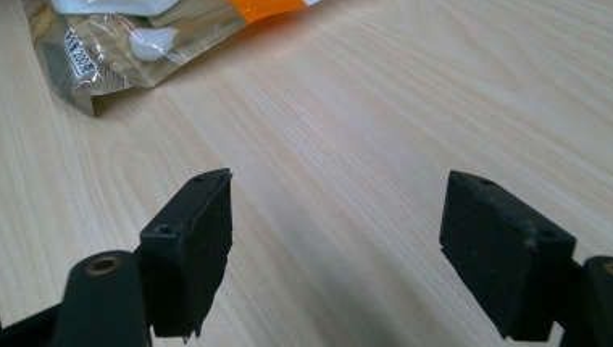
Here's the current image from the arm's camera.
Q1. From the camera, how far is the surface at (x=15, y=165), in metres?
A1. 0.178m

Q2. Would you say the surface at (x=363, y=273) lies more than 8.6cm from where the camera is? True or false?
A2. true

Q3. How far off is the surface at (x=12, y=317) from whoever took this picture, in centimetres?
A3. 14.0cm

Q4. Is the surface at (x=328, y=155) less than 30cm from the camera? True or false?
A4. true

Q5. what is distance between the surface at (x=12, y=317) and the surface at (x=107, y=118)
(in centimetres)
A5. 9.9cm

